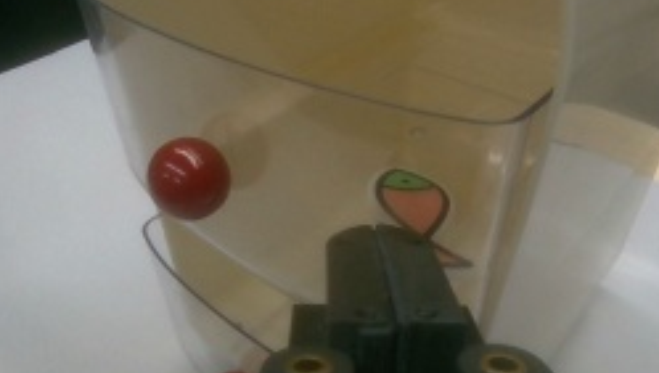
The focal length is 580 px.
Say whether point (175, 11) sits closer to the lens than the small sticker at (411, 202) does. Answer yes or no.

no

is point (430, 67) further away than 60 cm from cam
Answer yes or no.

no

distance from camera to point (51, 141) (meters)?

0.392

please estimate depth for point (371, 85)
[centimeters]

26.5

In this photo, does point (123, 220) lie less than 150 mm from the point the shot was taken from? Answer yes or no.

no

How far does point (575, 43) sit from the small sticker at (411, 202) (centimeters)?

3.3

